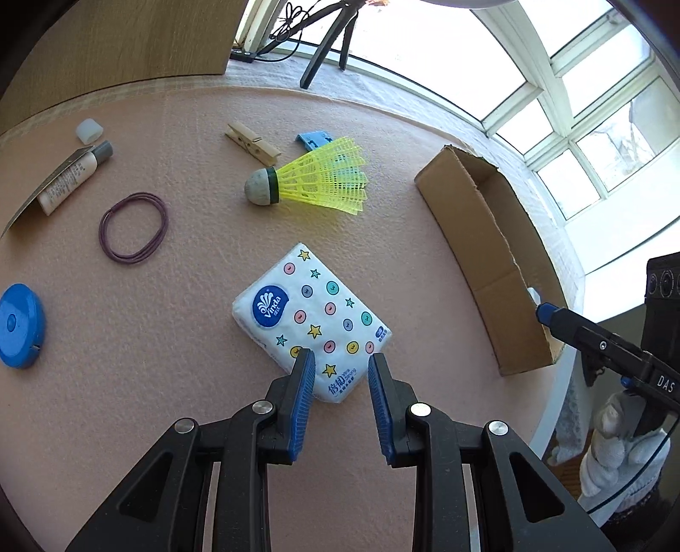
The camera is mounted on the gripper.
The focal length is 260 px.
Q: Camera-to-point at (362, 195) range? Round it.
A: Depth: 7 in.
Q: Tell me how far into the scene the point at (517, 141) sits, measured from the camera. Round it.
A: That's 38 in.
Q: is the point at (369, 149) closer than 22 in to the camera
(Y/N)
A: Y
